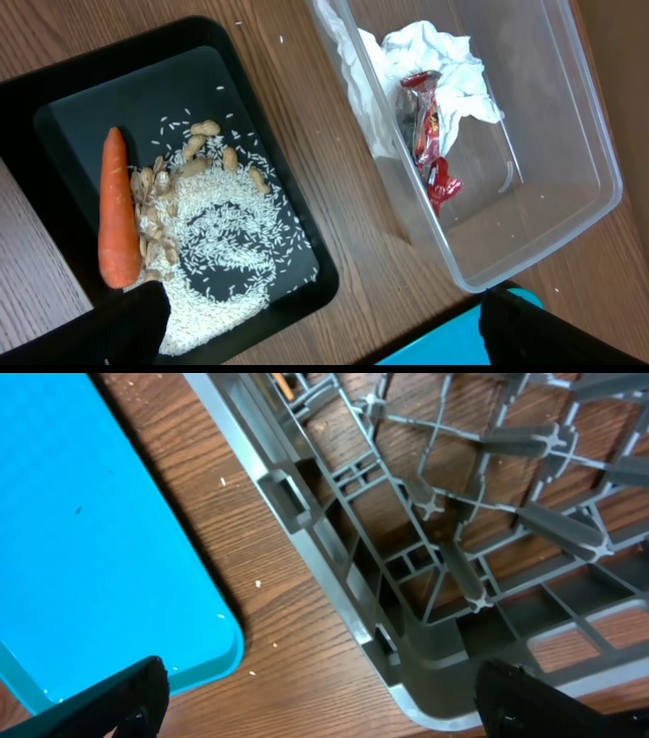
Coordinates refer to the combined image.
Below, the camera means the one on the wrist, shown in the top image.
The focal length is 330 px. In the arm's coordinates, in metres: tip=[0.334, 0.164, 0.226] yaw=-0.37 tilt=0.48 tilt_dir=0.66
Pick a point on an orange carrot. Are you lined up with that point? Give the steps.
Orange carrot: pixel (118, 207)
Spot straight below the gripper: (263, 207)
Offset right in the picture: about -0.120 m
Offset up in the picture: about 0.006 m
Picture right, in the arm's axes = (cos(yaw), sin(yaw)) = (cos(-0.37), sin(-0.37)) = (0.932, -0.362)
Picture up, in the arm's axes = (-sin(yaw), cos(yaw)) = (0.362, 0.932)
Move = offset right * picture right + offset up * picture up = -0.120 * (0.932, -0.362) + 0.006 * (0.362, 0.932) = (-0.110, 0.049) m
Target = tip + move = (0.334, 0.164) + (-0.110, 0.049) = (0.224, 0.213) m
Length of the move = sqrt((-0.110)^2 + 0.049^2) = 0.120 m
Lined up (within 0.02 m)? 0.120 >= 0.02, so no
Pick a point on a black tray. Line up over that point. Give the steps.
Black tray: pixel (61, 113)
Spot straight below the gripper: (263, 207)
Offset right in the picture: about -0.169 m
Offset up in the picture: about 0.084 m
Picture right, in the arm's axes = (cos(yaw), sin(yaw)) = (cos(-0.37), sin(-0.37)) = (0.932, -0.362)
Picture up, in the arm's axes = (-sin(yaw), cos(yaw)) = (0.362, 0.932)
Move = offset right * picture right + offset up * picture up = -0.169 * (0.932, -0.362) + 0.084 * (0.362, 0.932) = (-0.127, 0.139) m
Target = tip + move = (0.334, 0.164) + (-0.127, 0.139) = (0.207, 0.303) m
Length of the move = sqrt((-0.127)^2 + 0.139^2) = 0.188 m
Already lined up (within 0.02 m)? 0.188 >= 0.02, so no
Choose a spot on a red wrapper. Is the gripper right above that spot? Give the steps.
Red wrapper: pixel (431, 133)
Spot straight below the gripper: (263, 207)
Offset right in the picture: about 0.145 m
Offset up in the picture: about 0.070 m
Picture right, in the arm's axes = (cos(yaw), sin(yaw)) = (cos(-0.37), sin(-0.37)) = (0.932, -0.362)
Picture up, in the arm's axes = (-sin(yaw), cos(yaw)) = (0.362, 0.932)
Move = offset right * picture right + offset up * picture up = 0.145 * (0.932, -0.362) + 0.070 * (0.362, 0.932) = (0.160, 0.013) m
Target = tip + move = (0.334, 0.164) + (0.160, 0.013) = (0.494, 0.177) m
Length of the move = sqrt(0.160^2 + 0.013^2) = 0.161 m
Lined up (within 0.02 m)? 0.161 >= 0.02, so no
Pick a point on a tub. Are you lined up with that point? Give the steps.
Tub: pixel (568, 214)
Spot straight below the gripper: (263, 207)
Offset right in the picture: about 0.271 m
Offset up in the picture: about -0.003 m
Picture right, in the arm's axes = (cos(yaw), sin(yaw)) = (cos(-0.37), sin(-0.37)) = (0.932, -0.362)
Picture up, in the arm's axes = (-sin(yaw), cos(yaw)) = (0.362, 0.932)
Move = offset right * picture right + offset up * picture up = 0.271 * (0.932, -0.362) + (-0.003) * (0.362, 0.932) = (0.251, -0.101) m
Target = tip + move = (0.334, 0.164) + (0.251, -0.101) = (0.585, 0.063) m
Length of the move = sqrt(0.251^2 + (-0.101)^2) = 0.271 m
Lined up (within 0.02 m)? 0.271 >= 0.02, so no
